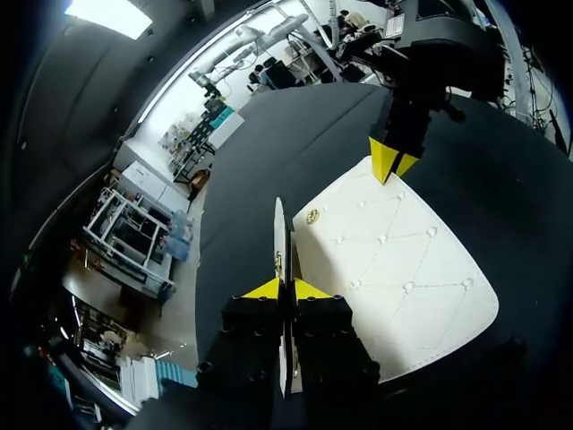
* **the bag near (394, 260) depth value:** 11.7 centimeters.
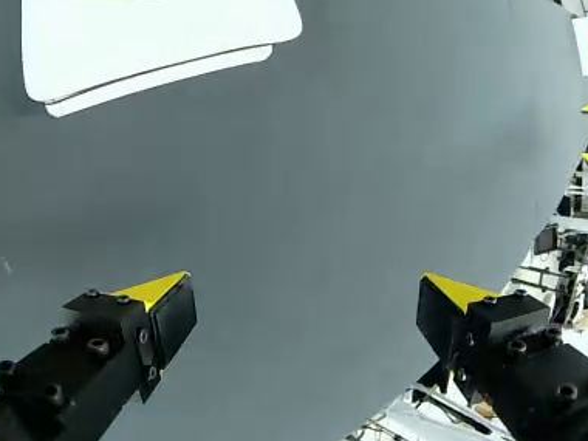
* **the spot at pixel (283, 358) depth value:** 35.3 centimeters.
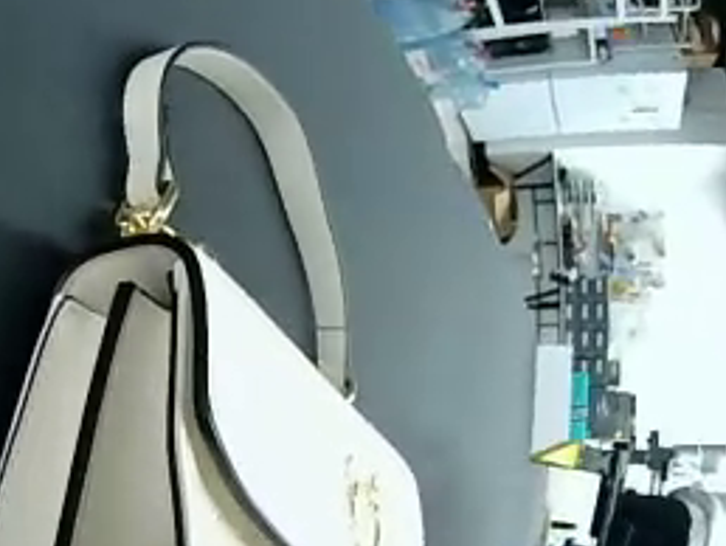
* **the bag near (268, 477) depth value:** 13.6 centimeters.
